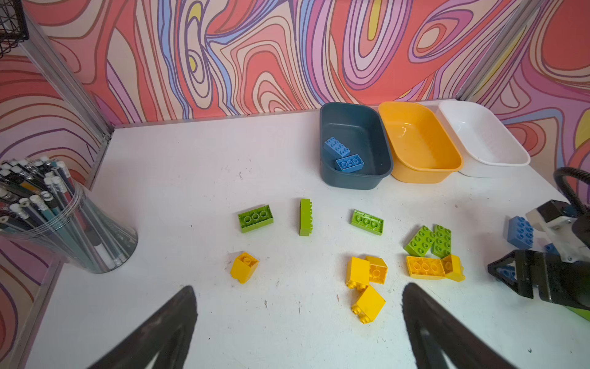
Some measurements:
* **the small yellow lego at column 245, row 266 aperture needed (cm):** 3.7
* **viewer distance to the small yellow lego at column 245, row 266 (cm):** 34.5
